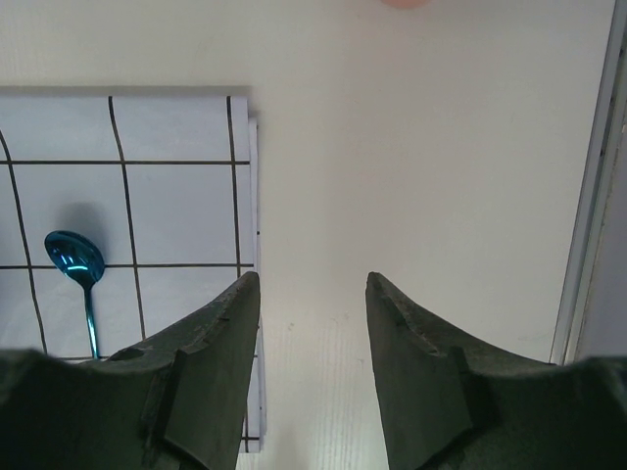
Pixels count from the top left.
Input: Camera-wise, the spot at pixel 242,351 or the spot at pixel 193,254, which is closer?
Output: spot at pixel 242,351
Input: Judge whether the spot at pixel 253,225 lies more than 10 cm away from the camera. Reply YES or NO.
Output: YES
Input: I want to know how far the spot at pixel 230,116 is from the camera. Answer in centimeters. Just the number.
Output: 28.0
Input: Depth to the spot at pixel 547,147, please. Answer in centimeters. Just the number.
Output: 30.4
Input: depth from camera for the spot at pixel 320,295
Answer in centimeters. Just the number.
Output: 32.3
Input: distance camera the spot at pixel 516,147
Answer in centimeters. Just the number.
Output: 30.3
Input: what is distance between the spot at pixel 242,351 and the spot at pixel 547,147
Answer in centimeters. Just the number.
Output: 30.1
Input: Any idea how far the spot at pixel 193,254 is from the spot at pixel 320,295 (centimeters)? Just the number.
Output: 11.0
